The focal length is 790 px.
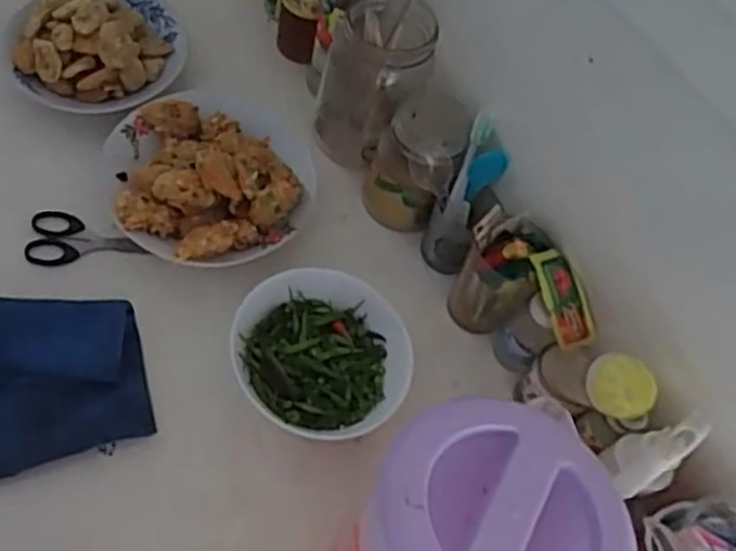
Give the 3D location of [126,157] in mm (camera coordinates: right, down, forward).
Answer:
(-236, -115, 739)

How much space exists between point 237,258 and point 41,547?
27.7 centimetres

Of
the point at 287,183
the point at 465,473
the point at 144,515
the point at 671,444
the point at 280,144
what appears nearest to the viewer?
the point at 465,473

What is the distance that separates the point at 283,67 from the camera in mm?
861

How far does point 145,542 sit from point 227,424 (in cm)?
10.8

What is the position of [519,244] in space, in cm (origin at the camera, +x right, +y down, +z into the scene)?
(11.5, -2.8, 66.6)

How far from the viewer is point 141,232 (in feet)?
2.246

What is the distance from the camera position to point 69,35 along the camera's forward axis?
746 millimetres

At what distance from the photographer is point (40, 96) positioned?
2.438ft

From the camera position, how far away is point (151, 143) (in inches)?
29.32

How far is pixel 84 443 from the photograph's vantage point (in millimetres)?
611

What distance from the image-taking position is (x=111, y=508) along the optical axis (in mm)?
618

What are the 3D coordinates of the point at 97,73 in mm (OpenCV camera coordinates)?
(-272, -203, 745)

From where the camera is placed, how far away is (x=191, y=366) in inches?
26.57

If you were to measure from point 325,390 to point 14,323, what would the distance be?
0.878 ft

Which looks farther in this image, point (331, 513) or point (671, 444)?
point (331, 513)

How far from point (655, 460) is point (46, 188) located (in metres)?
0.536

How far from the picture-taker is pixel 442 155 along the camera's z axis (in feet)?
2.307

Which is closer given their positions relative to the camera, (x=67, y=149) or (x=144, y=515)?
(x=144, y=515)

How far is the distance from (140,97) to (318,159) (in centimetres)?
19.2

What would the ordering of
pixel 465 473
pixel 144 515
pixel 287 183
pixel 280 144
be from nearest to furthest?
pixel 465 473, pixel 144 515, pixel 287 183, pixel 280 144

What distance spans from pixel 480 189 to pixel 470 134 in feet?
0.176

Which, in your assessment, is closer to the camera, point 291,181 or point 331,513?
point 331,513
